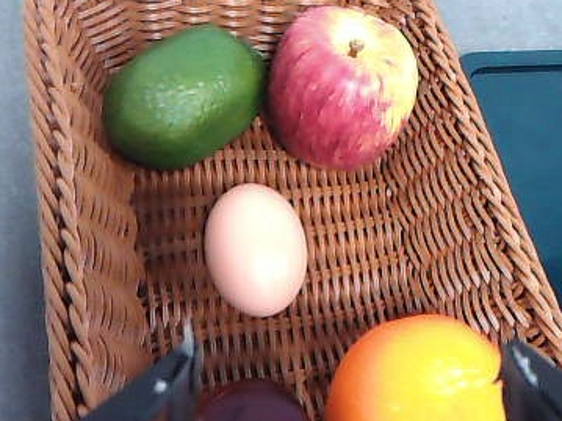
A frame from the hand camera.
**Question:** What depth does the camera see the egg at (255, 251) at?
**Answer:** 29.9 centimetres

**Question:** The wicker basket at (71, 226) and point (556, 10): which one is nearer to the camera?
**Answer:** the wicker basket at (71, 226)

**Question:** the camera and point (462, 143) more than 20 centimetres apart?
**Answer:** yes

**Question:** What is the distance between the camera and point (176, 277)?
**Answer:** 32.6 centimetres

**Question:** Say which is nearer to the lens: point (190, 22) or point (321, 393).
**Answer:** point (321, 393)

**Question:** what is distance of point (471, 260) to the camera
**Answer:** 32.3 centimetres

